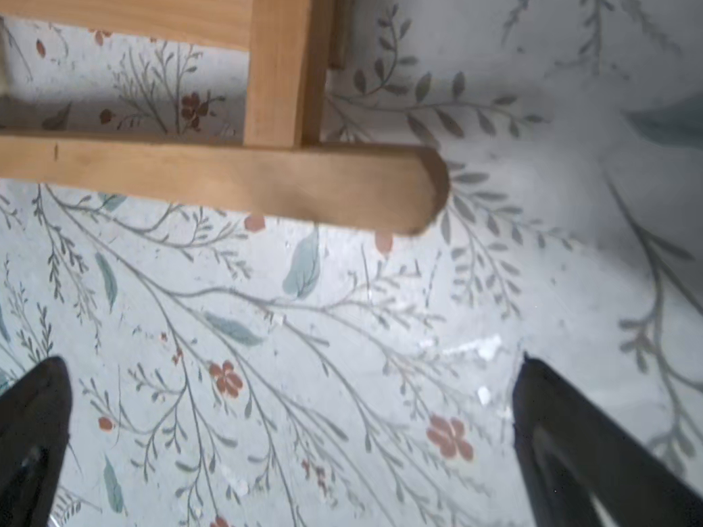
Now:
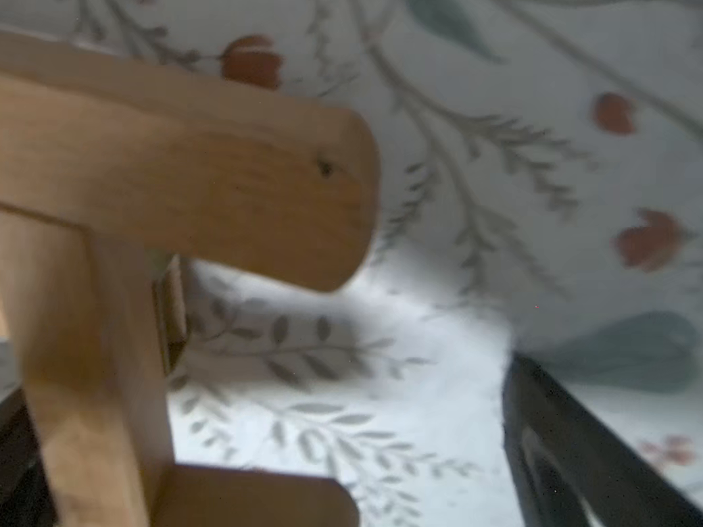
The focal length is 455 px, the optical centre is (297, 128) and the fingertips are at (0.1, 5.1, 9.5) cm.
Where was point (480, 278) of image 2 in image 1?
[598, 36]
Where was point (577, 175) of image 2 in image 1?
out of view
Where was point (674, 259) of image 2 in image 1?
out of view
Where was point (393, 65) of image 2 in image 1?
out of view
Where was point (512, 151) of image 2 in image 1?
out of view
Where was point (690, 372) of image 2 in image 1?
out of view
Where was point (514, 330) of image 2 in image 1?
[626, 87]
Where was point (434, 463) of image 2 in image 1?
[540, 231]
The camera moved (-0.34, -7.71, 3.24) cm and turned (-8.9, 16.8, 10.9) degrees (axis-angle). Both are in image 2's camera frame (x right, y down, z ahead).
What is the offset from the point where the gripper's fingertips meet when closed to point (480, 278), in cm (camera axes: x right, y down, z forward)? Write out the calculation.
Same point in image 1: (598, 36)
Lens distortion: small
Corrected for the turn = (598, 36) rotated by (8.9, -16.8, -10.9) degrees = (417, -63)
Shift in y = -63 - 278 = -341 px
Pixels from centre = -63 - 128 = -191 px
Depth = (focal length * move down - pixels from centre * move ahead) / shift = (455 * (-7.71) - (-191) * 3.24) / (-341) = (-3508.05 - (-618.84)) / (-341) = -2889.21 / (-341) = 8.5 cm
Right of the camera: about 3.4 cm
Down from the camera: about 2.6 cm
From the fingertips = (right, down, depth) - fingertips = (3.4, 2.6, 8.5) - (0.1, 5.1, 9.5) = (3.3, -2.5, -1.0) cm
Would the fingertips close on that exact spot? no
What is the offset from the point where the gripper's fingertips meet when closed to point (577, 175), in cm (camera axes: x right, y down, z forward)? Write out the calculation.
Same point in image 1: out of view, so can't triangulate
Depth: about 8.0 cm
Right of the camera = (x - centre x) * depth / focal length = (577 - 297) * 8.0 / 455 = 4.9 cm
Down from the camera = (y - centre y) * depth / focal length = (175 - 128) * 8.0 / 455 = 0.8 cm
From the fingertips = (right, down, depth) - fingertips = (4.9, 0.8, 8.0) - (0.1, 5.1, 9.5) = (4.8, -4.3, -1.5) cm
Would the fingertips close on that exact spot? no
